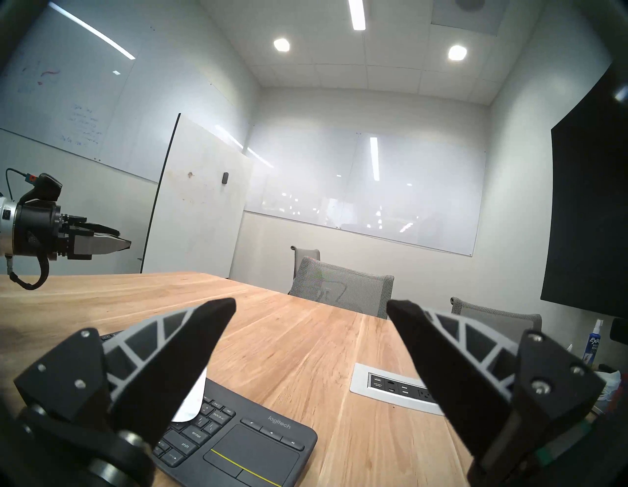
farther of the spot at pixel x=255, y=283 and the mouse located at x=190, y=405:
The spot at pixel x=255, y=283.
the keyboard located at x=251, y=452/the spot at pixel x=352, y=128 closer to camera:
The keyboard located at x=251, y=452.
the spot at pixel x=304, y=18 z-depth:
203 centimeters.
